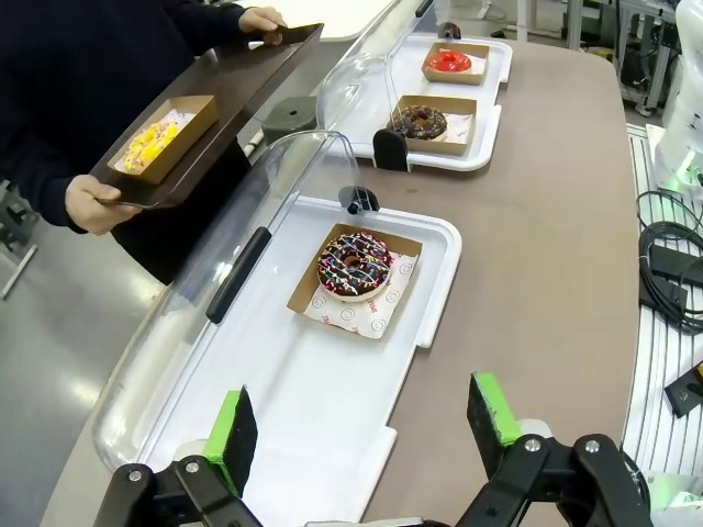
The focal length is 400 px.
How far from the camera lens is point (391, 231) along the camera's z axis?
53.9cm

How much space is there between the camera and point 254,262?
1.089ft

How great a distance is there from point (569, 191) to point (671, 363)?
34.1 centimetres

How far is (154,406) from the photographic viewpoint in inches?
11.99

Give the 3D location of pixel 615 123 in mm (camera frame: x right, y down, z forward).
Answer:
(502, -276, 602)

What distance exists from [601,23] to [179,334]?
9.416ft

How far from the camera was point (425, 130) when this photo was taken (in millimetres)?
629

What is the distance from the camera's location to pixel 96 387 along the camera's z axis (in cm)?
156.2

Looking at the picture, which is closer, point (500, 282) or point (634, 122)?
point (500, 282)

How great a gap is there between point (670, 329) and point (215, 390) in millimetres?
724

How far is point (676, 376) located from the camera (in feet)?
1.570

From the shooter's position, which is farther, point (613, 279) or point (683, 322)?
point (683, 322)

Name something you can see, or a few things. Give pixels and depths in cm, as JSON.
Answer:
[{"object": "sprinkled donut", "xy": [354, 266], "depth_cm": 49.7}]

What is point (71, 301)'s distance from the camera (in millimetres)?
1891

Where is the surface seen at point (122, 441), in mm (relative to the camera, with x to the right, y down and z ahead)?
(-203, 153, 289)

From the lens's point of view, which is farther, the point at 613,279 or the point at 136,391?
the point at 613,279

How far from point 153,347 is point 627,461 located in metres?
0.620

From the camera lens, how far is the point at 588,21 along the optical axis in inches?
76.10
